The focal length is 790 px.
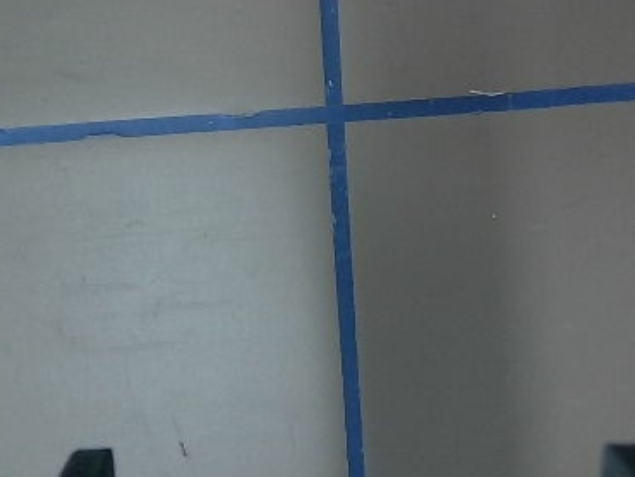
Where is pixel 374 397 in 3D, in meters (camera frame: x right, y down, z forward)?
(0.034, 0.094, 0.481)

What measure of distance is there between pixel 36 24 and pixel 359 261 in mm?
226

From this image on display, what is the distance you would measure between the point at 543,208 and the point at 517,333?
0.07m

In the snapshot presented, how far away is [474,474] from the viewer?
0.49 meters

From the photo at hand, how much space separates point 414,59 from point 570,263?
0.487 ft

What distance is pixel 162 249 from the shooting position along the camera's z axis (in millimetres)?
459

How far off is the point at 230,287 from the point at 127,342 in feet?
0.23

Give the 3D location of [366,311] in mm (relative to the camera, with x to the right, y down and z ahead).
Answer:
(28, 42, 469)

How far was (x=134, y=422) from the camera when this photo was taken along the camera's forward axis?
0.48 meters

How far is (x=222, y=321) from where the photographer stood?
0.47 m

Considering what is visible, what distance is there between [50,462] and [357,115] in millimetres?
278

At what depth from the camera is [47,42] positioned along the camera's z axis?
0.43 m

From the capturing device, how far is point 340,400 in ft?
1.58

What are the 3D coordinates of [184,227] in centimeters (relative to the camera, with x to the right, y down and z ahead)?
(-7.7, -0.7, 45.7)

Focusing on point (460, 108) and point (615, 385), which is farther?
point (615, 385)

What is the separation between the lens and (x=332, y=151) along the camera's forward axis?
44.8 centimetres

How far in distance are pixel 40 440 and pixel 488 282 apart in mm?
283

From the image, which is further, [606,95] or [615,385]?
[615,385]

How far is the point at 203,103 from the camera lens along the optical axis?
441mm

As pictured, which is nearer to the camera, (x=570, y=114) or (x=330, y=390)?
(x=570, y=114)

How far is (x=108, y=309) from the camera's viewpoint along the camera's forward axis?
46.7 centimetres
